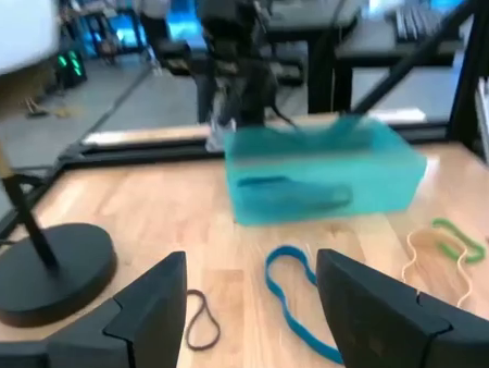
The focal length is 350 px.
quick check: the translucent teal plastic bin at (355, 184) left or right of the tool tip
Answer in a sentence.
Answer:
To reach the translucent teal plastic bin at (355, 184), the hand has to go right.
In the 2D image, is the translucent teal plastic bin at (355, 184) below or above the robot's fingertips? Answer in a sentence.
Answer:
The translucent teal plastic bin at (355, 184) appears above the robot's fingertips in the 2D image.
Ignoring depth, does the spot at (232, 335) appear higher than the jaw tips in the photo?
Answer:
No.
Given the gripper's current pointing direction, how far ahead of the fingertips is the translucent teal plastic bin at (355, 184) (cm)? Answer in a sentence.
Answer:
Looking down the gripper's axis, the fingertips are behind the translucent teal plastic bin at (355, 184) by 32.0 centimeters.
